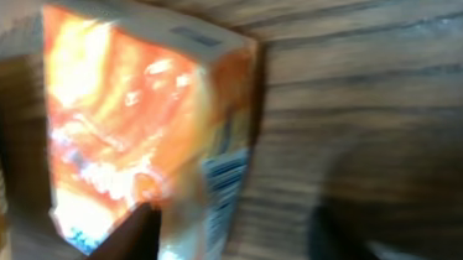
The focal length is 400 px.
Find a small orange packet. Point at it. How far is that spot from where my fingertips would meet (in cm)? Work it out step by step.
Where the fingertips would meet: at (236, 225), depth ≈ 9.5 cm
Small orange packet: at (149, 68), depth ≈ 8.2 cm
Forward = object depth − fingertip depth = 8.2 − 9.5 = -1.3 cm
Right of the fingertips ≈ -1.8 cm
Down from the fingertips ≈ -3.7 cm
Distance = √(forward² + right² + down²) = √((-1.3)² + (-1.8)² + (-3.7)²) = 4.3 cm
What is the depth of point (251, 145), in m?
0.107
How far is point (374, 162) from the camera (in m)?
0.089
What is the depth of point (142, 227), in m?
0.080
